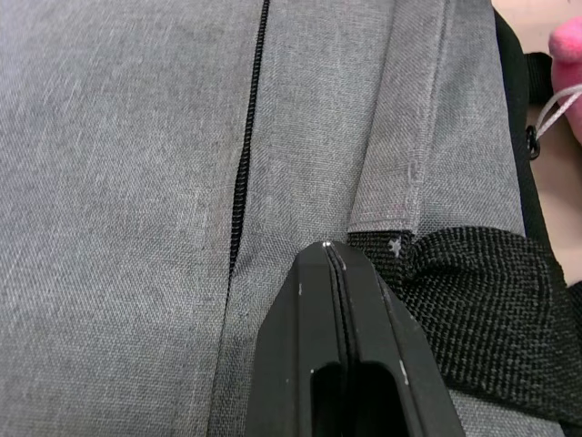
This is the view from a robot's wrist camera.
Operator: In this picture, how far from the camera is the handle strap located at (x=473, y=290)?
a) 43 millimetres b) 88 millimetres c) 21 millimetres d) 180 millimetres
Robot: b
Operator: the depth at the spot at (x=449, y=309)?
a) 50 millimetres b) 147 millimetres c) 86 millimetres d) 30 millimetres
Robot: c
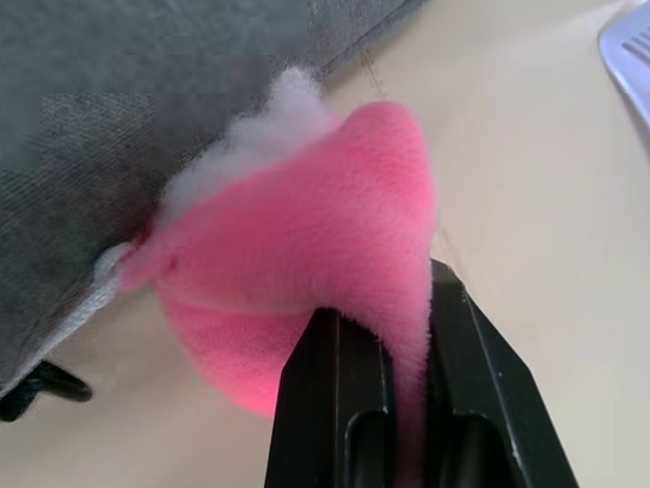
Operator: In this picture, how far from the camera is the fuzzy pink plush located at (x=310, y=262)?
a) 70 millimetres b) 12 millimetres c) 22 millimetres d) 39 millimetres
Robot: a
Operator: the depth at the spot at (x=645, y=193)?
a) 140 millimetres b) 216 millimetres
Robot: b
